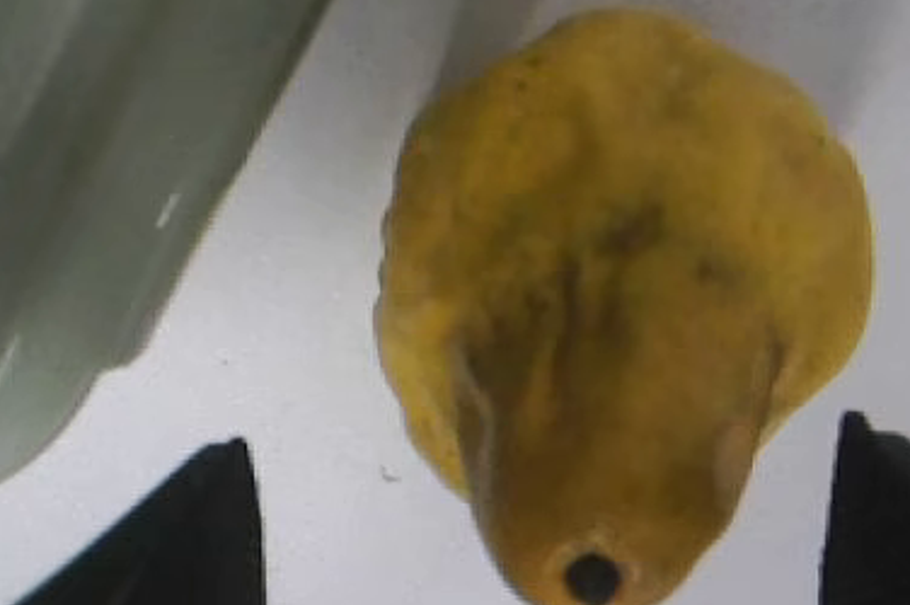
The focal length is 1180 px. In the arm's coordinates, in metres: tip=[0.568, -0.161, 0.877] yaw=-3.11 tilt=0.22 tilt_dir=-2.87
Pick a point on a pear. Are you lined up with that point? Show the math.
Pear: pixel (618, 284)
Going straight down, the gripper lands at: (550, 515)
Error right in the picture ≈ 0.012 m
Error up in the picture ≈ 0.018 m
Picture right, in the arm's axes = (cos(yaw), sin(yaw)) = (cos(-3.11), sin(-3.11)) = (-1.000, -0.032)
Picture up, in the arm's axes = (-sin(yaw), cos(yaw)) = (0.032, -1.000)
Move = error right × picture right + error up × picture up = 0.012 × (-1.000, -0.032) + 0.018 × (0.032, -1.000) = (-0.011, -0.018) m
Goal = tip + move = (0.568, -0.161) + (-0.011, -0.018) = (0.557, -0.179) m
Length of the move = √((-0.011)² + (-0.018)²) = 0.021 m
Lined up (within 0.02 m)? 0.021 ≥ 0.02, so no
